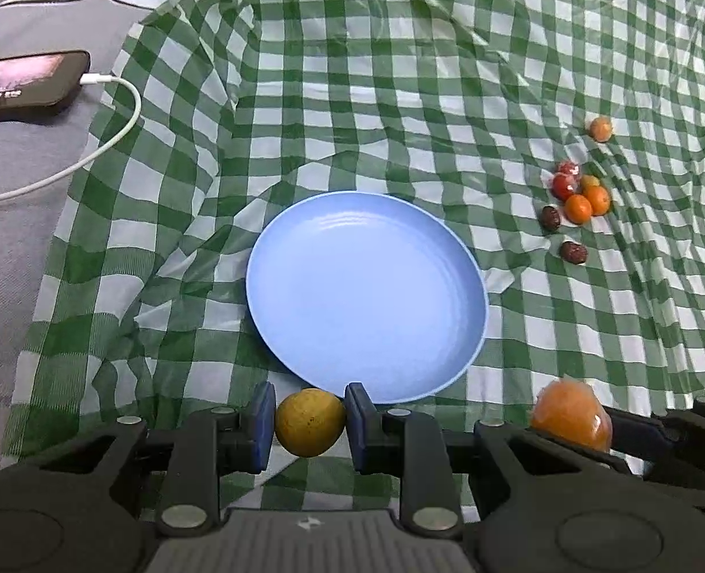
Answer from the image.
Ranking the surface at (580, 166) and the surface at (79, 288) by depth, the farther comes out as the surface at (580, 166).
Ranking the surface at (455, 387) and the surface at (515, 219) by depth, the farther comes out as the surface at (515, 219).
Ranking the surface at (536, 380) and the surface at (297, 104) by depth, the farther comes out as the surface at (297, 104).
